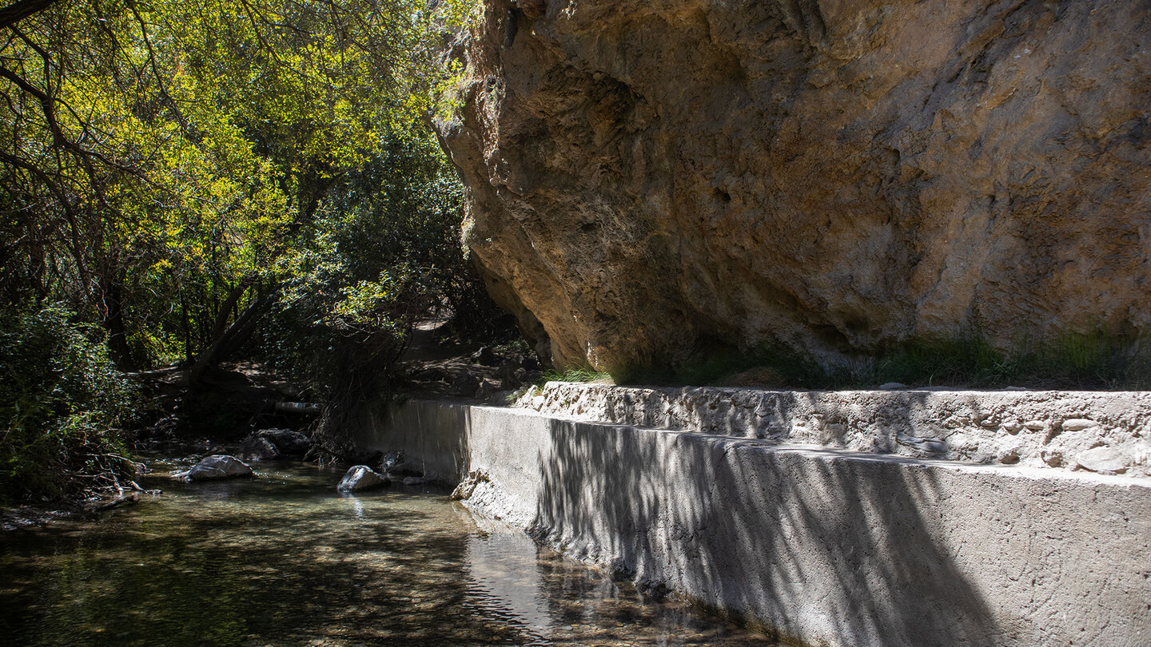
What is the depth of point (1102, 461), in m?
3.004
